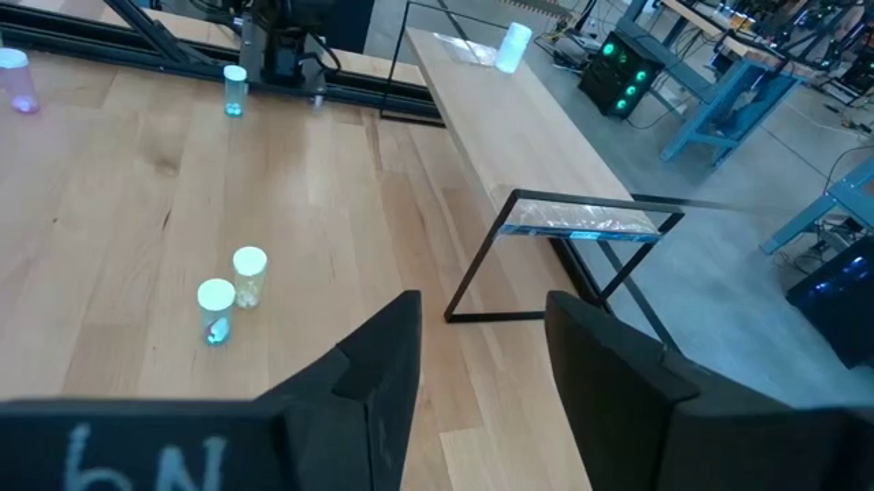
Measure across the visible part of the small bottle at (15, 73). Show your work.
True size ≈ 6.4 cm
Endpoints: (10, 50), (25, 113)
Size in the image = √((25 − 10)² + (113 − 50)²) = 65 px
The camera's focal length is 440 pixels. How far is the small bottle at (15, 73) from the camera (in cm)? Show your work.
Distance = focal length × true size ÷ size in the image = 440 × 6.4 ÷ 65 = 43.3 cm
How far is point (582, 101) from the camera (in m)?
3.56
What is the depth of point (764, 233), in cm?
297.7
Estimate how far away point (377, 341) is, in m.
0.08
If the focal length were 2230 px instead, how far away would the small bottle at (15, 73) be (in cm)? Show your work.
Distance = focal length × true size ÷ size in the image = 2230 × 6.4 ÷ 65 = 219.6 cm
